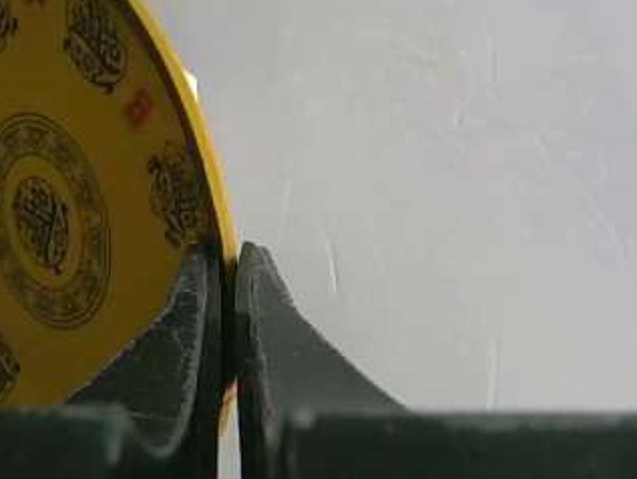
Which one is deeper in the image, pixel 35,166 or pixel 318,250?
pixel 318,250
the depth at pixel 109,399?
roughly 79 mm
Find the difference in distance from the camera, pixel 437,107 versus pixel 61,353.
roughly 438 mm
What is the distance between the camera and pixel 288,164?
roughly 659 mm
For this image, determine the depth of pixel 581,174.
roughly 608 mm
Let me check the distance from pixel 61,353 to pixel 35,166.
roughly 49 mm
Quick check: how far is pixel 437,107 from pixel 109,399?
roughly 584 mm
